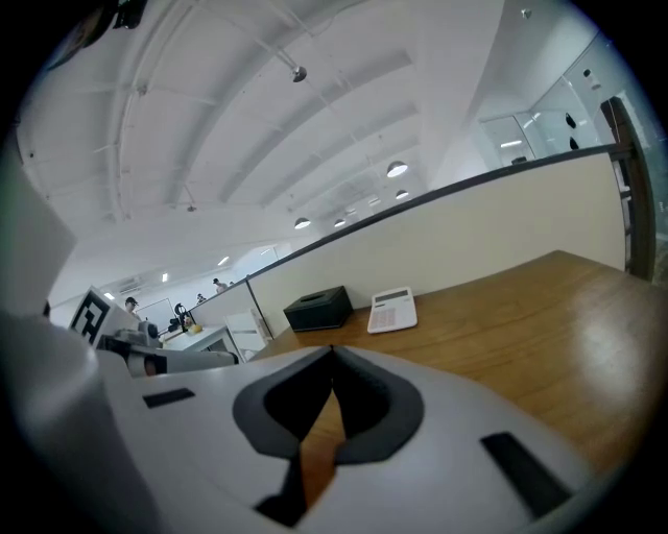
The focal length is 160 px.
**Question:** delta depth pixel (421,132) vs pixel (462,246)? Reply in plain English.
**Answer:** Along the optical axis, pixel (421,132) lies beyond pixel (462,246) by 7.9 feet.

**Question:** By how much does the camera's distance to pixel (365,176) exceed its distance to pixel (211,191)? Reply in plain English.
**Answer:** The range offset of pixel (365,176) beyond pixel (211,191) is 4.1 feet.

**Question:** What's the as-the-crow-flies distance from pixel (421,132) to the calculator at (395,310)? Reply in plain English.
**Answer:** The straight-line distance between pixel (421,132) and the calculator at (395,310) is 14.6 feet.

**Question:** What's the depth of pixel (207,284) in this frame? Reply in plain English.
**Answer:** The z-distance from the camera to pixel (207,284) is 13.9 feet.

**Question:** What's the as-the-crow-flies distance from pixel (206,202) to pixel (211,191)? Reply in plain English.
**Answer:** The actual distance between pixel (206,202) and pixel (211,191) is close to 1.0 feet.

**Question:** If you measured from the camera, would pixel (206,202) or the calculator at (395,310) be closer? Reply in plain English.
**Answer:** Of pixel (206,202) and the calculator at (395,310), the shallower in depth is the calculator at (395,310).

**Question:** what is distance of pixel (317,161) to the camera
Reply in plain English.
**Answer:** From the viewpoint of this photo, pixel (317,161) is 11.6 feet away.

